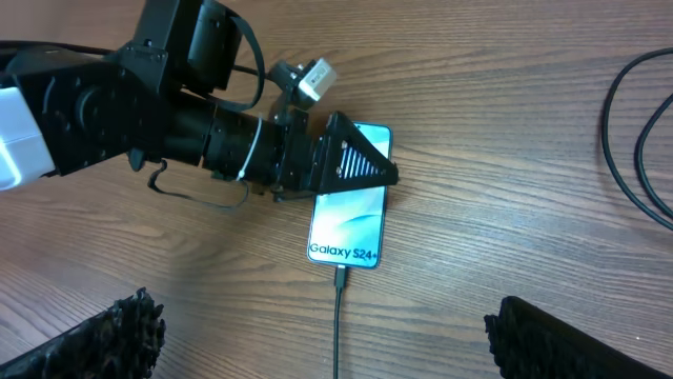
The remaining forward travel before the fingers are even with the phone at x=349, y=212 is 25.7 cm.
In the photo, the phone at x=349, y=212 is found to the right of the gripper.
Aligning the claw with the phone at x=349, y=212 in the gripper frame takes 1.6 cm to the right and 10.8 cm down.
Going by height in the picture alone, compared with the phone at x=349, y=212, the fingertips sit lower.
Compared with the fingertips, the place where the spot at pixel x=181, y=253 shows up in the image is higher.
